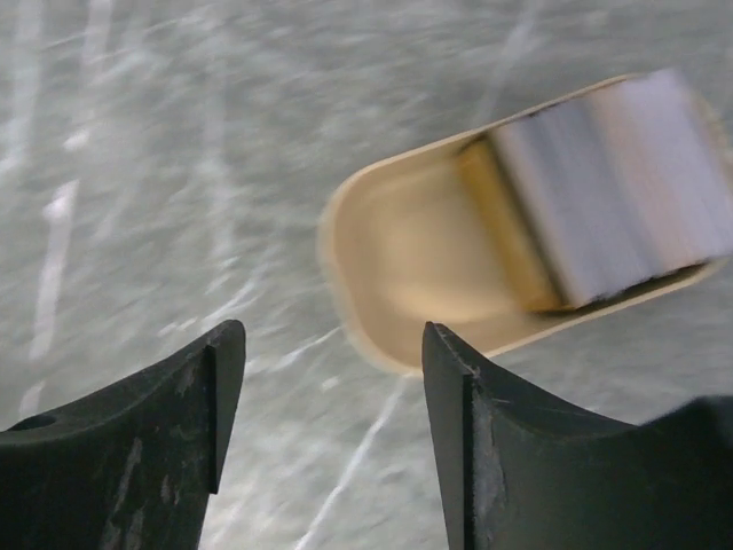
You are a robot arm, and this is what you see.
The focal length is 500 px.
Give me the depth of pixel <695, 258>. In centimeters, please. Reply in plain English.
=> Relative to the camera, pixel <695, 258> sits at a depth of 21.8 centimeters.
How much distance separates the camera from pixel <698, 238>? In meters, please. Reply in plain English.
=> The depth of pixel <698, 238> is 0.218 meters.
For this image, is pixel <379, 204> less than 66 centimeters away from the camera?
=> yes
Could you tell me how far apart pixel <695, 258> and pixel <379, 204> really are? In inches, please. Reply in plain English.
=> The straight-line distance between pixel <695, 258> and pixel <379, 204> is 5.8 inches.
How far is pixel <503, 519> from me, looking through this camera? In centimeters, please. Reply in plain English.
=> The depth of pixel <503, 519> is 7.5 centimeters.
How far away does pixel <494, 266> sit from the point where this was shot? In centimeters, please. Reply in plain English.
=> Pixel <494, 266> lies at roughly 26.9 centimeters from the camera.
